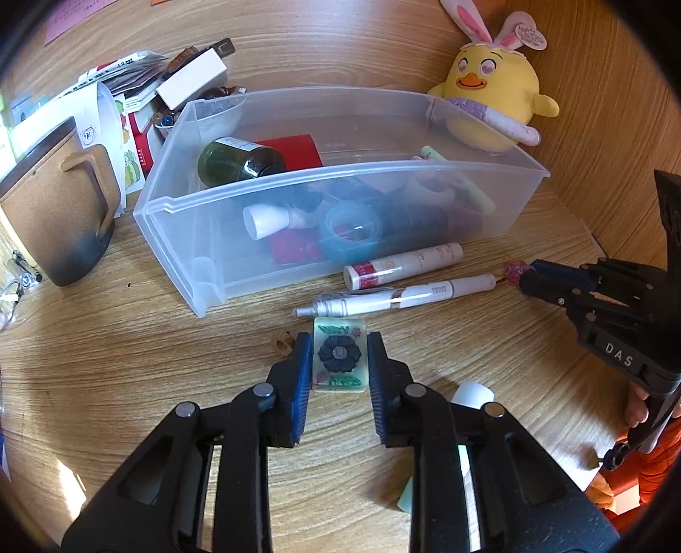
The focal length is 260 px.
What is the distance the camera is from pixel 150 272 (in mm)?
147

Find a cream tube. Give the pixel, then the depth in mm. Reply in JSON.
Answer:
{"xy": [402, 266], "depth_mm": 151}

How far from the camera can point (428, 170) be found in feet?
0.363

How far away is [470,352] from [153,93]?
35.5 centimetres

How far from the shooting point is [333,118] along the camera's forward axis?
21.8 centimetres

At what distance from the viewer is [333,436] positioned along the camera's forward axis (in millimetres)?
104

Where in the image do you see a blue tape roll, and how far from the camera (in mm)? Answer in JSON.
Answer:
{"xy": [351, 228], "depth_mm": 128}

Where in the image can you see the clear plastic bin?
(340,179)

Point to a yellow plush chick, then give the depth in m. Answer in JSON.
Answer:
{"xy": [493, 94], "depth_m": 0.226}

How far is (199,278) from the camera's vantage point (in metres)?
0.115

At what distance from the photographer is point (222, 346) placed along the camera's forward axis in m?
0.125

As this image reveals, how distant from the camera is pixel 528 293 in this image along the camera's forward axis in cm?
15.5

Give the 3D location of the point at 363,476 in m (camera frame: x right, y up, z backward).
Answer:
(0.010, -0.091, -0.092)

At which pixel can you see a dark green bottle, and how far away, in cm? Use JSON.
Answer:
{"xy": [238, 162], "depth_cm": 13.6}

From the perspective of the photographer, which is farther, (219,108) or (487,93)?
(487,93)

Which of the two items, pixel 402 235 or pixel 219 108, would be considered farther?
pixel 219 108

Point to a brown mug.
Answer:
(55, 213)

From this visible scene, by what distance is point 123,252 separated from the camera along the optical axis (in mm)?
155

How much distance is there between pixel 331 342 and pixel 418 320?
0.056 metres

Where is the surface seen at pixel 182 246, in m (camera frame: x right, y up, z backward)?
(-0.065, 0.012, -0.094)

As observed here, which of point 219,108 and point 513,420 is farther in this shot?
point 219,108

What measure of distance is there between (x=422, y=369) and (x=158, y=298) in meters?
0.163

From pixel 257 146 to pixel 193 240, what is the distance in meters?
0.078
